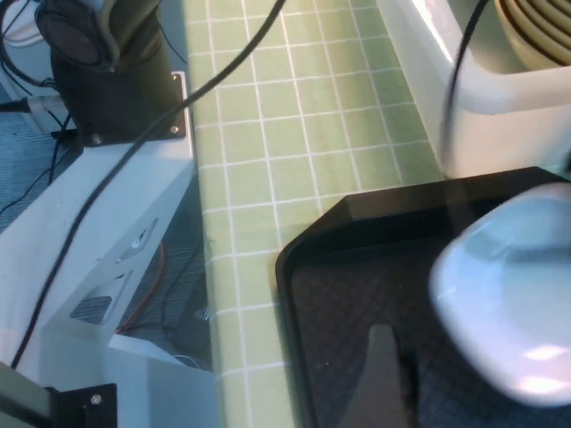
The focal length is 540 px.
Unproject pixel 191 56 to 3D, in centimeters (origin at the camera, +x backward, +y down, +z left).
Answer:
(-52.0, -14.9, 8.8)

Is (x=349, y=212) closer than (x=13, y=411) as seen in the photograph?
No

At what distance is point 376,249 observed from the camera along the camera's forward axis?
0.42m

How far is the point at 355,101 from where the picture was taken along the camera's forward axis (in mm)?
491

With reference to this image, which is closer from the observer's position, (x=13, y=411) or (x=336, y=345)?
(x=13, y=411)

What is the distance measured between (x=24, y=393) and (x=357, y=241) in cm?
24.0

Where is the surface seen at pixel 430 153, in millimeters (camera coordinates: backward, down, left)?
(-459, -53, -125)

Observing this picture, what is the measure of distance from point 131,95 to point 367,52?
0.736ft

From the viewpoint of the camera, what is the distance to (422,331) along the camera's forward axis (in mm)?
388

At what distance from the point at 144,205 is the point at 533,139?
12.36 inches

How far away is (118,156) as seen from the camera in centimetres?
47.7

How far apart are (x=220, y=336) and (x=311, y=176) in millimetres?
152

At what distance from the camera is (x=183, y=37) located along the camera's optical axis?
544mm

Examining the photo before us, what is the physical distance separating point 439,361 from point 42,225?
0.33 m

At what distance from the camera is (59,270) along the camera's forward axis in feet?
1.44

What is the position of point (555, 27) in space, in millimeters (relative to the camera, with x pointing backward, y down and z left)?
(-391, -139, -200)

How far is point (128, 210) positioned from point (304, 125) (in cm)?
16.7

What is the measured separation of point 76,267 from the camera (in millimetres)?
440

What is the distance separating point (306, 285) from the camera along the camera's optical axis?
1.325 feet

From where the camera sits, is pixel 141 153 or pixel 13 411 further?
pixel 141 153

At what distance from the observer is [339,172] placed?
454 millimetres
